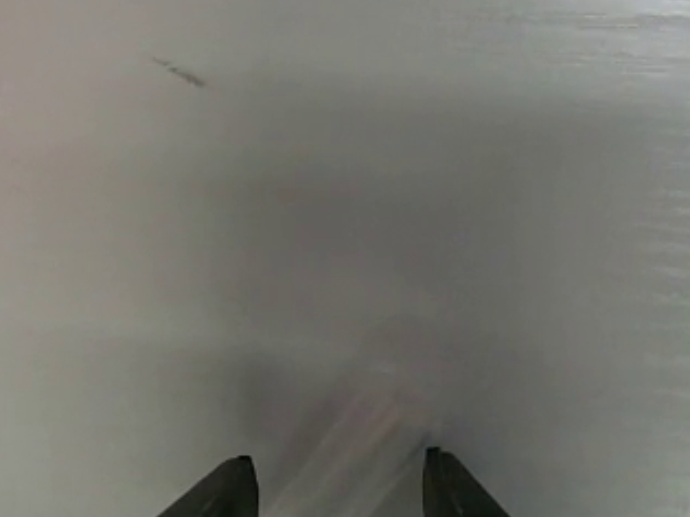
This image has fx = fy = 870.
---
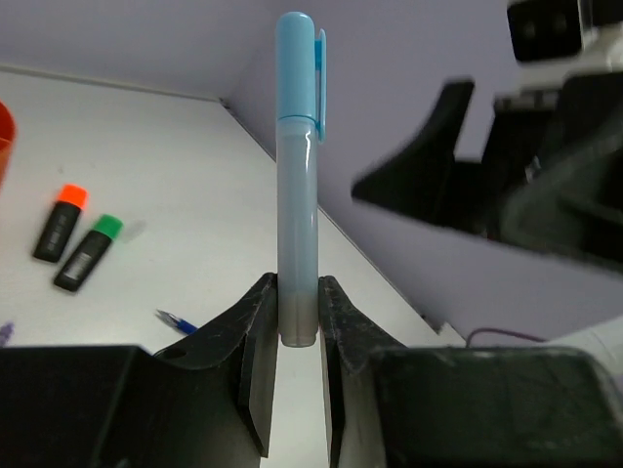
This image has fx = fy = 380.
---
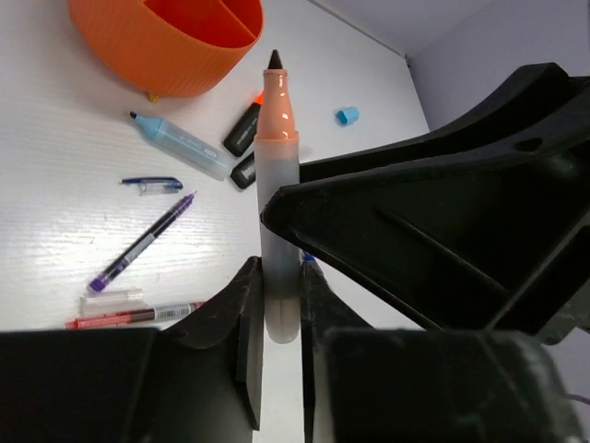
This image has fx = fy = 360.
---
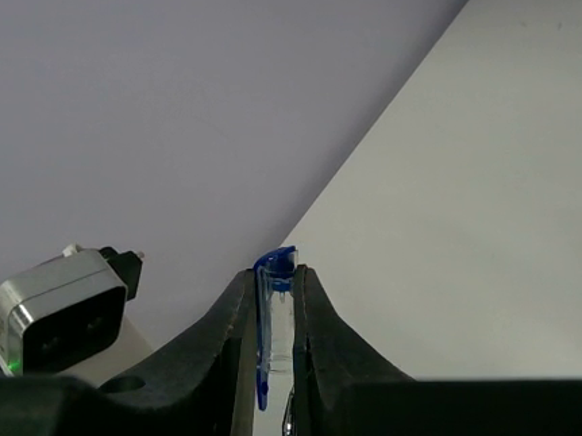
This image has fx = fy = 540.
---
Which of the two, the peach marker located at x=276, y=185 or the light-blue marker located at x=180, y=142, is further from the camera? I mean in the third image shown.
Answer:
The light-blue marker.
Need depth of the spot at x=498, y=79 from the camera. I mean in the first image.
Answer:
0.137 m.
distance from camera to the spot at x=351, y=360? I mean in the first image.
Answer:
0.150 m.
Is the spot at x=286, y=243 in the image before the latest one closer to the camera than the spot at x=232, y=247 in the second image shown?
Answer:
Yes.
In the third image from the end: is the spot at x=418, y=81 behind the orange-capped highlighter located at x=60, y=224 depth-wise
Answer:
Yes.
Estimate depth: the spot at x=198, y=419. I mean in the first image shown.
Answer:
0.159 m.
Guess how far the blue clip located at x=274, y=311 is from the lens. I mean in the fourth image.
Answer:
0.146 m.
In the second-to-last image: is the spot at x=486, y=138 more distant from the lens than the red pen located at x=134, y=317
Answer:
No.
